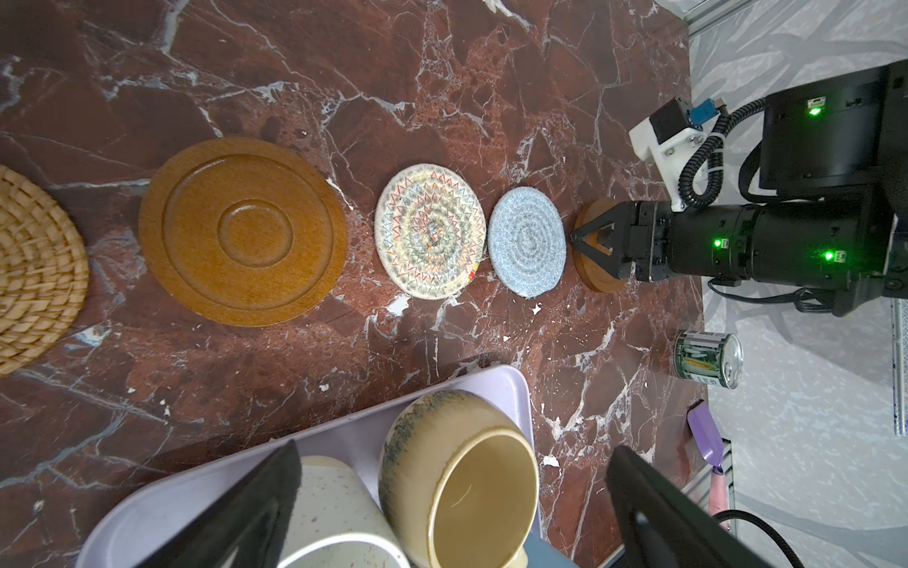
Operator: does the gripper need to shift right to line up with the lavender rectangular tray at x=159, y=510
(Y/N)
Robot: N
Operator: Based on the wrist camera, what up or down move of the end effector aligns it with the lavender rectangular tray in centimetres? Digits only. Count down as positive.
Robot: 9.8
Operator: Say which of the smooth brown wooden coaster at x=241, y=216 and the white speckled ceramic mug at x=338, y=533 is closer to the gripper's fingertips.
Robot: white speckled ceramic mug
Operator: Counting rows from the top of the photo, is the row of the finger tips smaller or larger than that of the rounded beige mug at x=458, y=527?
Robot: smaller
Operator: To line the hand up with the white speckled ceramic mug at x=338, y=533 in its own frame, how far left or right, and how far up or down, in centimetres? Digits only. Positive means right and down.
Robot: -5.0, 6.8
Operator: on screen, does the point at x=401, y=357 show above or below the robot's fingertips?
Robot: above
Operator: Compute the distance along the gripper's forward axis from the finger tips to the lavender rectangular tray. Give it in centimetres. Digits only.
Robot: 4.3
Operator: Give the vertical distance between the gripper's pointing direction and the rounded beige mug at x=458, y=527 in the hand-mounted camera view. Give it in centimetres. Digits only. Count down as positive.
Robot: 15.2
